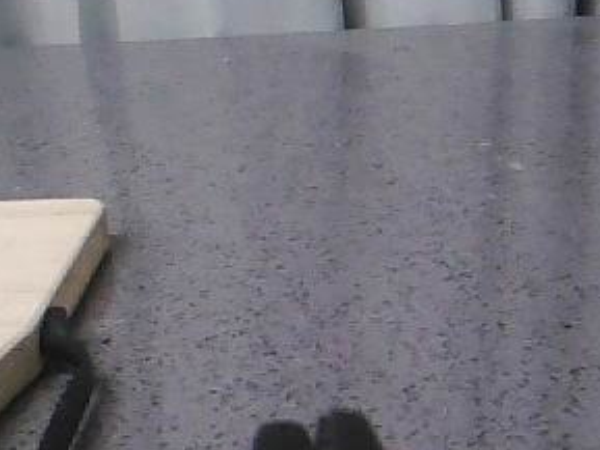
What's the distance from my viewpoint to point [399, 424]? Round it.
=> about 28 cm
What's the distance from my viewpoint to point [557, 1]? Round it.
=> about 70 cm
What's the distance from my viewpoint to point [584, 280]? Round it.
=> about 35 cm
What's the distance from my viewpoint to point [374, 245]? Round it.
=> about 38 cm
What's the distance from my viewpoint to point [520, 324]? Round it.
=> about 32 cm
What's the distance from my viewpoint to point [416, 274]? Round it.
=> about 36 cm
